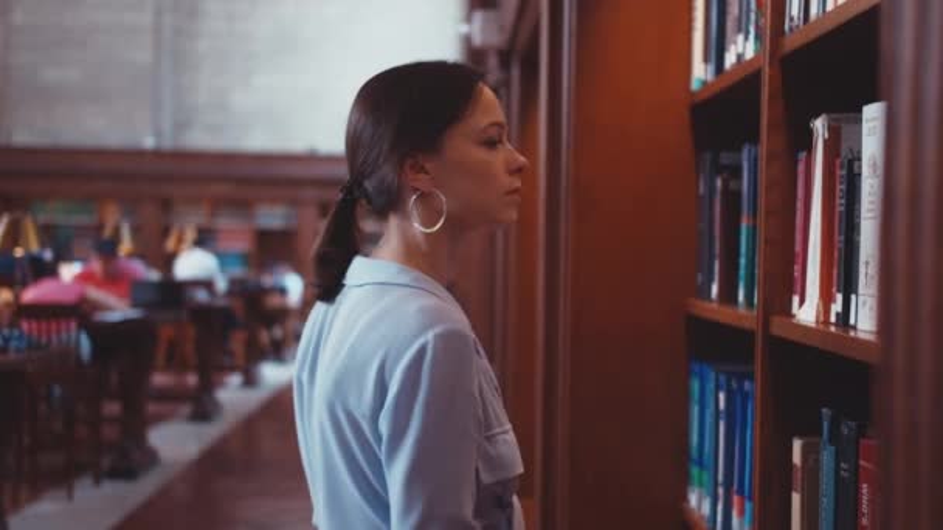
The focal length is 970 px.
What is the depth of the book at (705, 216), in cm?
196.9
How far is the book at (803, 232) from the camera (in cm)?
139.4
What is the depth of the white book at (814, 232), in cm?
134.9
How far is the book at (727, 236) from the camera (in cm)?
186.5
